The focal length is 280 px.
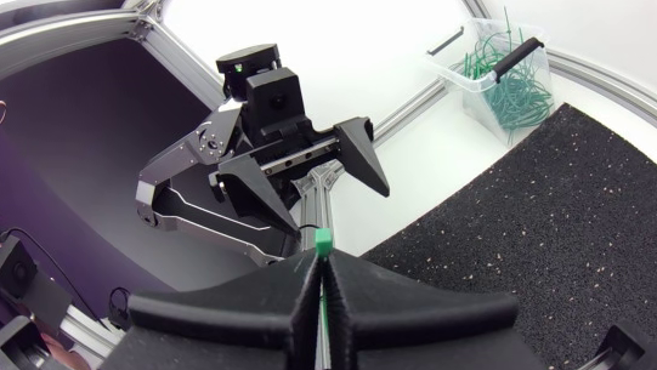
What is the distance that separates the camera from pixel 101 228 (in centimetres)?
100.3

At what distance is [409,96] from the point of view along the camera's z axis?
2.480 ft

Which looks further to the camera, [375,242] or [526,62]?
[375,242]

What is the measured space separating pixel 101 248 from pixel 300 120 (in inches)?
54.85

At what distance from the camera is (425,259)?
423mm

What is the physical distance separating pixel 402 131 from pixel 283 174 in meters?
0.583

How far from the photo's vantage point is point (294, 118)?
251 millimetres

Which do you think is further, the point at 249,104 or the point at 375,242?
the point at 375,242

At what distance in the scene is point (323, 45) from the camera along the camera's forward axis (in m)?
0.668

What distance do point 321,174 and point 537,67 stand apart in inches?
25.75

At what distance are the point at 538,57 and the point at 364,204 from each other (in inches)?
19.67

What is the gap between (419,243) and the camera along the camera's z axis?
0.456 m

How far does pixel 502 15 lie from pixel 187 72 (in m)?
0.872

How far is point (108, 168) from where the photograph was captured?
1128mm

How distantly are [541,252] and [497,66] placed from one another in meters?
0.273

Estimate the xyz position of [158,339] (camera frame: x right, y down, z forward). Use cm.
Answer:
(-2.9, 2.6, 3.5)

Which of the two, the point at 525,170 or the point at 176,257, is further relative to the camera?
the point at 176,257

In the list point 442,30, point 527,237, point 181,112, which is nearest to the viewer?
point 527,237

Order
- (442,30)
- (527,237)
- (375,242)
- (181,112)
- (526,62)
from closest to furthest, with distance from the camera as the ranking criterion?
1. (527,237)
2. (526,62)
3. (375,242)
4. (442,30)
5. (181,112)

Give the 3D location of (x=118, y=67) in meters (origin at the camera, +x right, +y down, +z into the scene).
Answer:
(-1.342, -0.747, 1.264)

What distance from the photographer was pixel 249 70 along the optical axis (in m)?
0.260

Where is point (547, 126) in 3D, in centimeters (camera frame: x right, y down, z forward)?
(40.0, -10.4, 38.0)

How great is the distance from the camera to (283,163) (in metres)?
0.241
